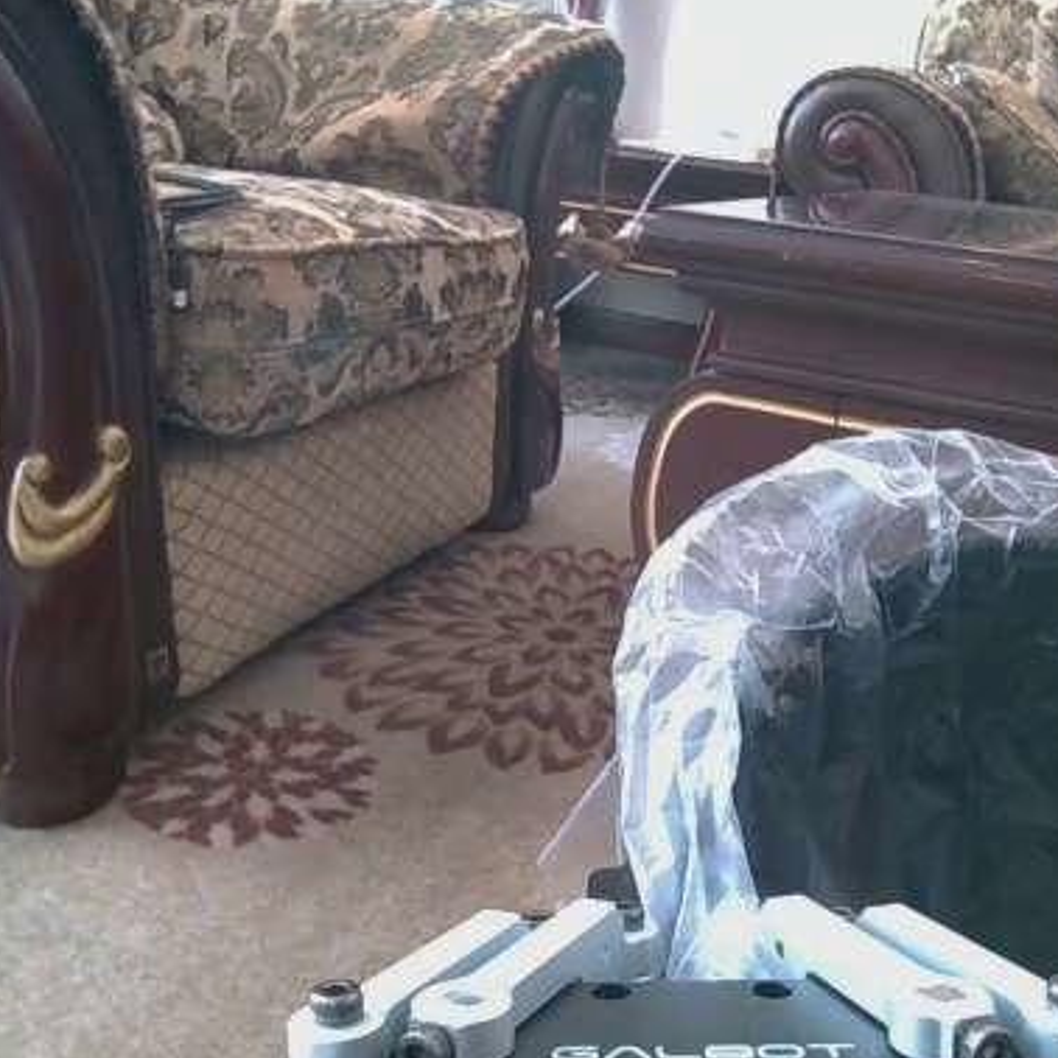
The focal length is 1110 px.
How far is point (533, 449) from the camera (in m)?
1.559
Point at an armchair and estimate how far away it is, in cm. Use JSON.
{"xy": [130, 407], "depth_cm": 83.6}
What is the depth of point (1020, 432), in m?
0.632
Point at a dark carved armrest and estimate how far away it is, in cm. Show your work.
Pixel: (863, 127)
Edge pixels: (783, 128), (976, 135)
Size in pixels = √((976 − 783)² + (135 − 128)²) = 193 px
Physical size ≈ 29.8 cm
Distance = focal length × physical size ÷ size in pixels = 1110 × 29.8 ÷ 193 = 171.4 cm
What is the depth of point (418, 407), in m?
1.265
